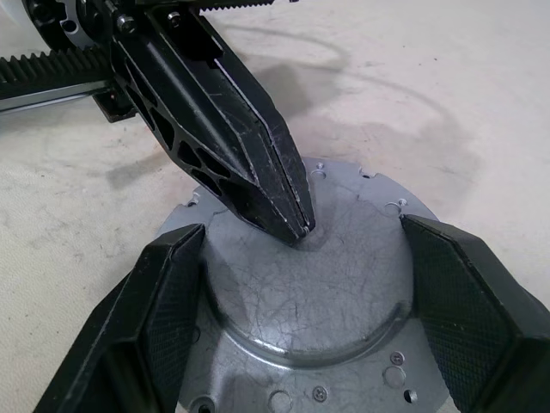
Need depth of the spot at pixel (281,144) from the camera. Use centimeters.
10.1
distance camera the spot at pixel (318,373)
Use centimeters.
7.9
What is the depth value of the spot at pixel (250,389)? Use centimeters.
7.8
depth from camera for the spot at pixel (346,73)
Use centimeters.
21.4
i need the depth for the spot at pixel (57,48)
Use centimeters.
11.7
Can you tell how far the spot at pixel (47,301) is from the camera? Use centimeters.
11.9
